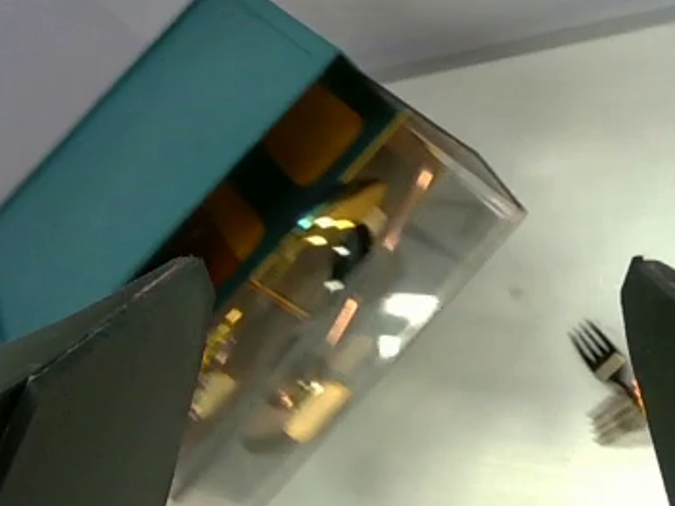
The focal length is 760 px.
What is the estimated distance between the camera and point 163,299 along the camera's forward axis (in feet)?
0.43

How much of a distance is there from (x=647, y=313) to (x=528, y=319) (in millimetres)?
464

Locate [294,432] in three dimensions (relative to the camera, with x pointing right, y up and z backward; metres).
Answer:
(-0.023, -0.099, -0.441)

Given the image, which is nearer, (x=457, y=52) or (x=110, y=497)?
(x=110, y=497)

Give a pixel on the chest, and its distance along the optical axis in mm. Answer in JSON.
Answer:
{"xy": [131, 173], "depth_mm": 576}

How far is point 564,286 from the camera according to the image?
575 millimetres

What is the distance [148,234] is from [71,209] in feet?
0.38

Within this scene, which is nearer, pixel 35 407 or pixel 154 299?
pixel 35 407

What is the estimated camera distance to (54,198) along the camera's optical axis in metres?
0.63

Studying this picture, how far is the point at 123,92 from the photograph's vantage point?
0.65 meters

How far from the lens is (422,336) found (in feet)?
2.09

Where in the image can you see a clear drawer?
(380, 250)

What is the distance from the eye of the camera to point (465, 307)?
624mm

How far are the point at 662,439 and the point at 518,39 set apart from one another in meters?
0.69

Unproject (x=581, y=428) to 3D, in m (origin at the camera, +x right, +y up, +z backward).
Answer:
(0.168, -0.120, -0.519)

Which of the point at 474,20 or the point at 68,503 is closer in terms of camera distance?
the point at 68,503

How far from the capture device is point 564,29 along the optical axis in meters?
0.71

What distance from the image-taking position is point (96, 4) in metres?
0.91

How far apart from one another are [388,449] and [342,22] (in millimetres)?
454
